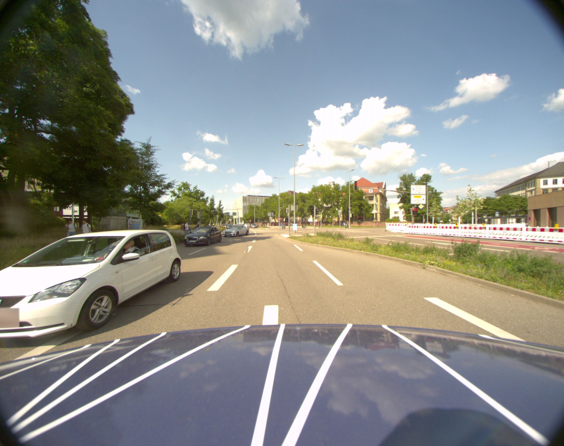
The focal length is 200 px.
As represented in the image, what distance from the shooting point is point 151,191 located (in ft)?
41.4

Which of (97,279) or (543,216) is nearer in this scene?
(97,279)

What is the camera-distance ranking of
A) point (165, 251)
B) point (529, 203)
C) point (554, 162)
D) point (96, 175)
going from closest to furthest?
point (165, 251) < point (96, 175) < point (529, 203) < point (554, 162)

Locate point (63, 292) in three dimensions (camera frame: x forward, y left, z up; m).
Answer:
(2.75, 3.05, -0.93)

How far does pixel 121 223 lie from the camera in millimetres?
25186

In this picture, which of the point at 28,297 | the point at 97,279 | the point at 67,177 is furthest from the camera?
the point at 67,177

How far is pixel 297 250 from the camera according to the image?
38.6ft

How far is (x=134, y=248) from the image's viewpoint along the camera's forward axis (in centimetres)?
445

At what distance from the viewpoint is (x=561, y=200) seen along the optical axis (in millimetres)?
20381

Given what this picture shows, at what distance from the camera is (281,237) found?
22219mm

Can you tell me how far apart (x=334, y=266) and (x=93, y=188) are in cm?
1776

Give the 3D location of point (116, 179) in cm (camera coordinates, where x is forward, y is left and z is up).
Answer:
(1534, 1292, 351)

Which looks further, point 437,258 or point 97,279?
point 437,258

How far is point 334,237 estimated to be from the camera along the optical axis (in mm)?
16628

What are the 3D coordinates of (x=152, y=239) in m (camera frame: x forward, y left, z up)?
(4.86, 3.20, -0.34)

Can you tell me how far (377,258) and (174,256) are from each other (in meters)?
7.38

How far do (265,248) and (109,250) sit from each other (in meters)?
9.01

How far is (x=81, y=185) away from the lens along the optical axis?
45.5 ft

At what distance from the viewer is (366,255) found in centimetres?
866

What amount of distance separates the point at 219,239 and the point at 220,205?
1105 inches

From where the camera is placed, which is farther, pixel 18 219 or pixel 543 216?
pixel 543 216

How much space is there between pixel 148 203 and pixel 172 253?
936 cm

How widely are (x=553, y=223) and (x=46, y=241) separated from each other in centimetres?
4701
